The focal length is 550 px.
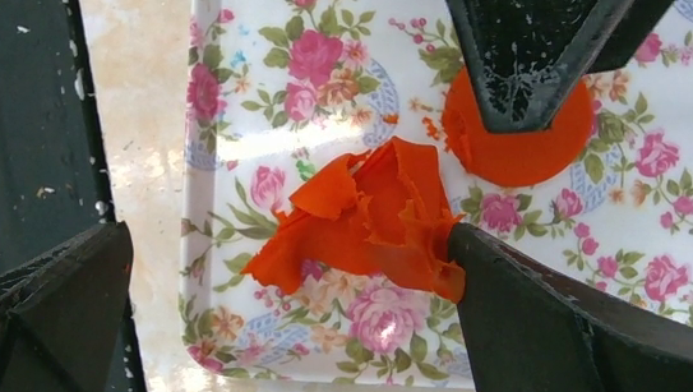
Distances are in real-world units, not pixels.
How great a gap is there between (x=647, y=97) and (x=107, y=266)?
235mm

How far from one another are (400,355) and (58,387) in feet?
0.550

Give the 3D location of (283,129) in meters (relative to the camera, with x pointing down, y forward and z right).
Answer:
(-0.030, 0.248, -0.029)

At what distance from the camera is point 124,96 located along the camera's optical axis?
0.814 feet

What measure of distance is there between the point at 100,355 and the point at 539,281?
96 mm

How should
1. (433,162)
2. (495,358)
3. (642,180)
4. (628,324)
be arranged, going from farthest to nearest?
(642,180), (433,162), (495,358), (628,324)

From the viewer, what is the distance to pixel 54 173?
0.803 ft

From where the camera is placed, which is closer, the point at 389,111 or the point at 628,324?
the point at 628,324

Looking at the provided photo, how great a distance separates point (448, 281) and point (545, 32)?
0.244ft

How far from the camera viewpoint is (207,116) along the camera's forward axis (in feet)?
0.790

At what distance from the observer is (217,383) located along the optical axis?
9.83 inches

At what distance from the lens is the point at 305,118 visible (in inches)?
9.76

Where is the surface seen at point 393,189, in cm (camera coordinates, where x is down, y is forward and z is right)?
(-0.3, 21.9, 1.8)

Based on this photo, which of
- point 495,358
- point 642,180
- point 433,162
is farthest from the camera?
point 642,180

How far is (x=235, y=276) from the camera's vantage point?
0.247 meters

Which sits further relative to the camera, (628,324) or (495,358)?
(495,358)

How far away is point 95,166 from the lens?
24.6 cm

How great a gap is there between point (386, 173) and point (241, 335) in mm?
98

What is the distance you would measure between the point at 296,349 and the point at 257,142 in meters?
0.093

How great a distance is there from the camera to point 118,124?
0.248 m

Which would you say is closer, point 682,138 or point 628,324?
point 628,324

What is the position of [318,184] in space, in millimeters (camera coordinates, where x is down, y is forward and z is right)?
(-5, 236, -12)

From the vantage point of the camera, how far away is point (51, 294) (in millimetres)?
98
